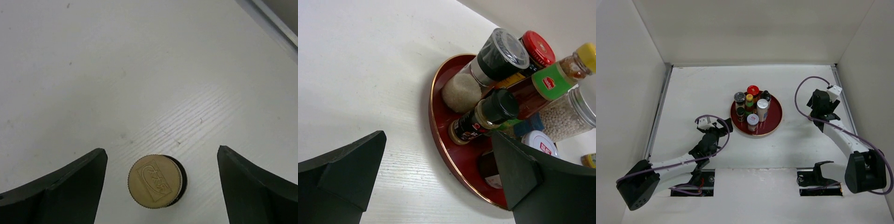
Along the line the hand is pointing, how far ahead of the fingertips does the metal rail located at (289, 40) lie? Reply in plain English.
For the fingertips to be even with the metal rail located at (289, 40), the arm must advance 197 millimetres.
I want to know the distance between the gripper fingertips and the gold-capped bottle located at (155, 182). Reply in plain English.
The gold-capped bottle located at (155, 182) sits 28 millimetres from the gripper's fingertips.
Which direction, left or right, aligns the end effector with the metal rail located at (289, 40)? Reply in plain English.
To grasp the metal rail located at (289, 40), the jaws have to slide right.
